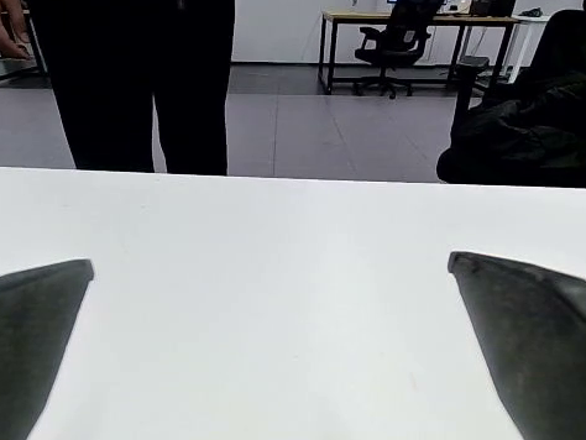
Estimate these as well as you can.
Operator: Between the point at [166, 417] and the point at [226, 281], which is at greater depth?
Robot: the point at [226, 281]
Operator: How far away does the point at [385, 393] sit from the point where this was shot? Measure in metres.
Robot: 0.159 metres
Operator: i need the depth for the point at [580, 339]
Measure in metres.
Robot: 0.059 metres
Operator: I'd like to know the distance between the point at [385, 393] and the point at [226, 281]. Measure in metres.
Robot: 0.100 metres
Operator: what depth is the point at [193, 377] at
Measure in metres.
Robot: 0.161 metres
